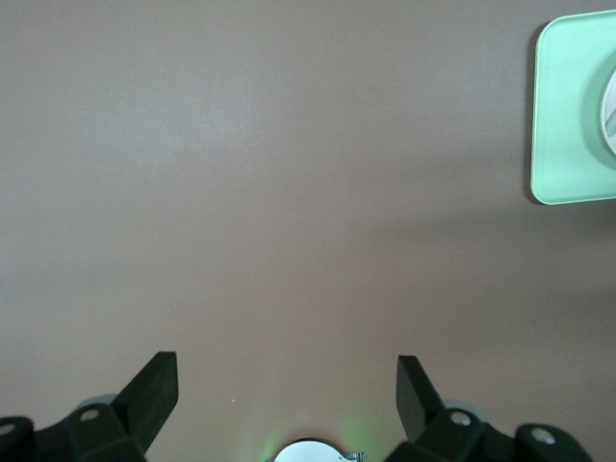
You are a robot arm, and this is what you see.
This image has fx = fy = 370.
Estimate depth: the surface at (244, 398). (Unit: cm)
69.0 cm
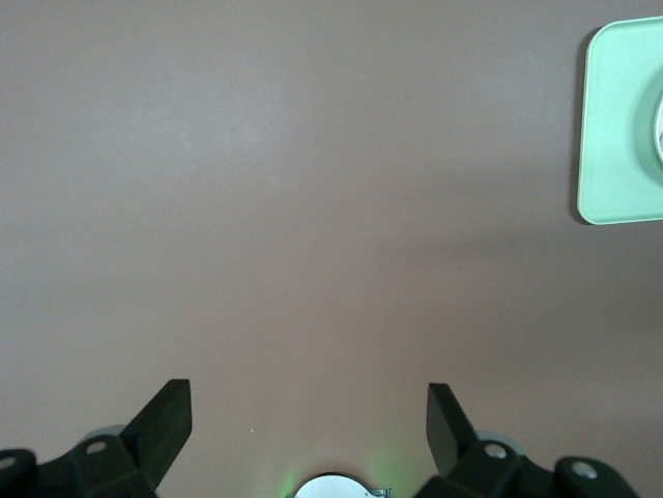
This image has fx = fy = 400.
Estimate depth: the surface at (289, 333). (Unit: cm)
64.2 cm
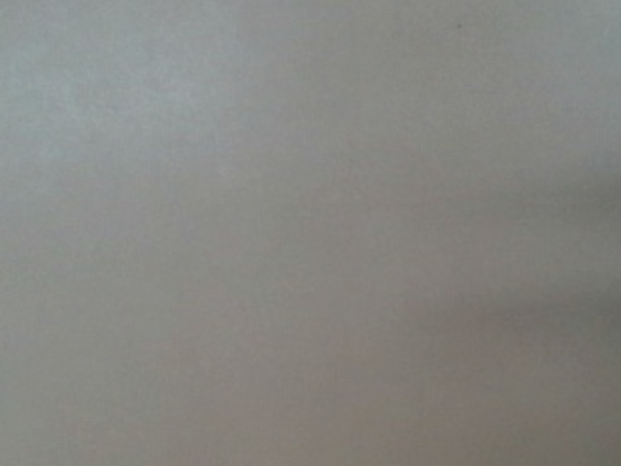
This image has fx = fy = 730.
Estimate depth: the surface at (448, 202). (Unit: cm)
60.8 cm
